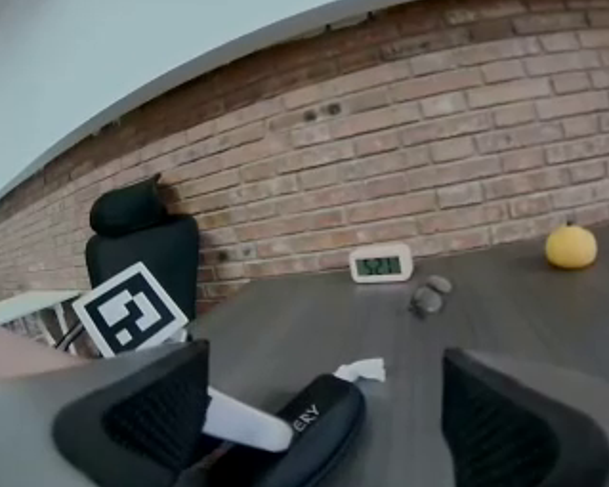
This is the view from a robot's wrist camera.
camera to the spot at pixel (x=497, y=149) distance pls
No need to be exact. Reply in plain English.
61 centimeters.
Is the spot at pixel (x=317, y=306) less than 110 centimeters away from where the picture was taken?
yes
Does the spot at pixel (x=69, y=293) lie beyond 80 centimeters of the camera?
yes
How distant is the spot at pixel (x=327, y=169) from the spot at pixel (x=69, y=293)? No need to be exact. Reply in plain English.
Somewhere around 151 centimeters.
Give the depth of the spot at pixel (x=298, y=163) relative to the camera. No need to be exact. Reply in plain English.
Roughly 79 centimeters.
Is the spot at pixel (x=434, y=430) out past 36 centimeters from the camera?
no
